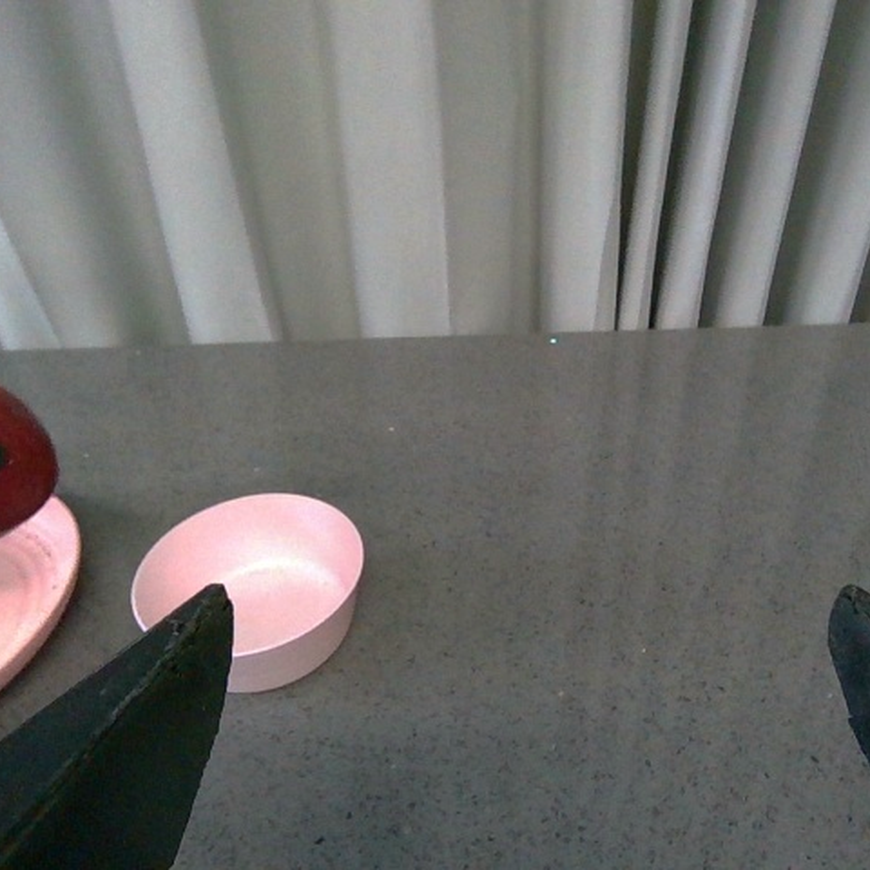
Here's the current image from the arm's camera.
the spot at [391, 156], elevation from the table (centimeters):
18.1
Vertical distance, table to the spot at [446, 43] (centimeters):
26.9
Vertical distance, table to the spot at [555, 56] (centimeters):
25.9
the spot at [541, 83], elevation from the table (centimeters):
23.7
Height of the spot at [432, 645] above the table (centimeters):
0.0
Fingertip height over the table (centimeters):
23.2
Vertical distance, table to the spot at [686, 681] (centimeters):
0.0
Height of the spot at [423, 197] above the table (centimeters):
14.5
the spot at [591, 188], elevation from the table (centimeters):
15.4
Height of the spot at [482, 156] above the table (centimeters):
17.8
